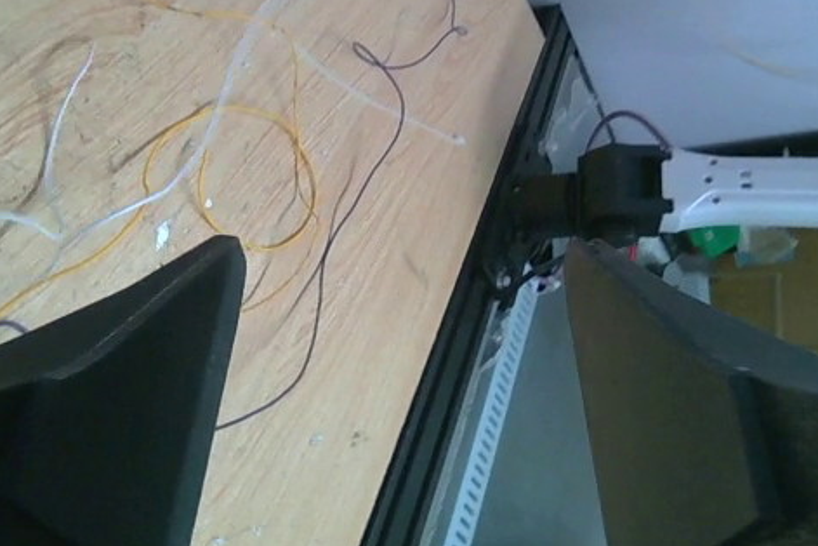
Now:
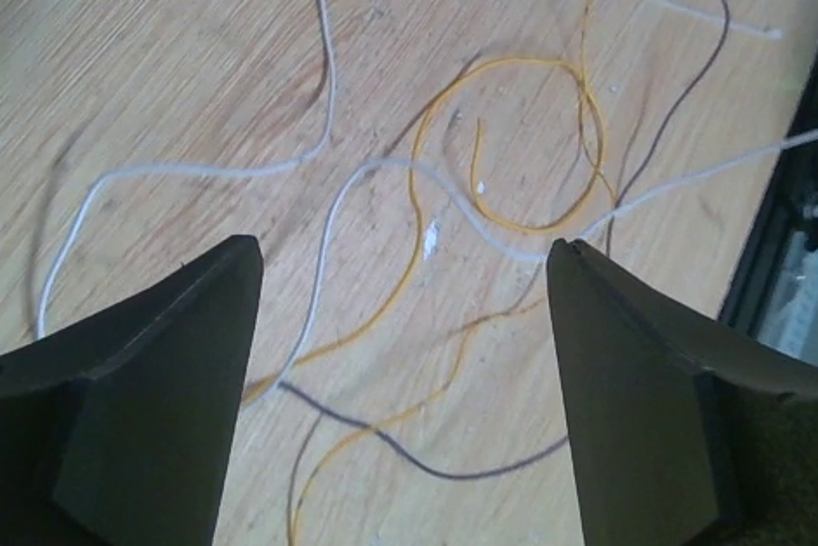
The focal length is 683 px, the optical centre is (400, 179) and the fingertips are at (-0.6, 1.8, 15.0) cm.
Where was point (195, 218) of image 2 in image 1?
out of view
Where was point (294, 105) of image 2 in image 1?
[52, 105]
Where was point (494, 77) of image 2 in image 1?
[222, 121]
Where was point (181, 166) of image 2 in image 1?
out of view
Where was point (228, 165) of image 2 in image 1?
out of view
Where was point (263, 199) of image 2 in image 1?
[17, 169]
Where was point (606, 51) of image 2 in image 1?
[318, 123]
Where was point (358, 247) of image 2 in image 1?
[98, 227]
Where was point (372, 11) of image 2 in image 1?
[123, 53]
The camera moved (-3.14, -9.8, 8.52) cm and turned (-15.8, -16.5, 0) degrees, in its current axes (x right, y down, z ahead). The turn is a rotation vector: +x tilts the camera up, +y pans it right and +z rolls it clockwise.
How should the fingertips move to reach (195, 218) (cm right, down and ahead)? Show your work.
Same point in image 1: out of view, so can't triangulate
Estimated depth ≈ 22.3 cm
Right of the camera = (x - centre x) · depth / focal length = (195 - 400) · 22.3 / 683 = -6.7 cm
Down from the camera = (y - centre y) · depth / focal length = (218 - 179) · 22.3 / 683 = 1.3 cm
From the fingertips = (right, down, depth) - fingertips = (-6.7, 1.3, 22.3) - (-0.6, 1.8, 15.0) = (-6.1, -0.5, 7.3) cm
If I closed now, would that point be between the fingertips? no
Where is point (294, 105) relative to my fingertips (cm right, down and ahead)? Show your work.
Same point in image 1: (52, 105)
Lens distortion: small
Corrected for the turn = (52, 105) rotated by (15.8, 16.5, 0) degrees = (260, -80)
Disparity in y = -80 - 105 = -185 px
Pixels from centre = -80 - 179 = -259 px
Depth = (focal length · move down - pixels from centre · move ahead) / disparity = (683 · (-9.8) - (-259) · 8.52) / (-185) = (-6693.4 - (-2206.68)) / (-185) = -4486.72 / (-185) = 24.3 cm
Right of the camera = (x - centre x) · depth / focal length = (294 - 400) · 24.3 / 683 = -3.8 cm
Down from the camera = (y - centre y) · depth / focal length = (105 - 179) · 24.3 / 683 = -2.6 cm
From the fingertips = (right, down, depth) - fingertips = (-3.8, -2.6, 24.3) - (-0.6, 1.8, 15.0) = (-3.2, -4.4, 9.3) cm
If I closed now, would that point be between the fingertips? no
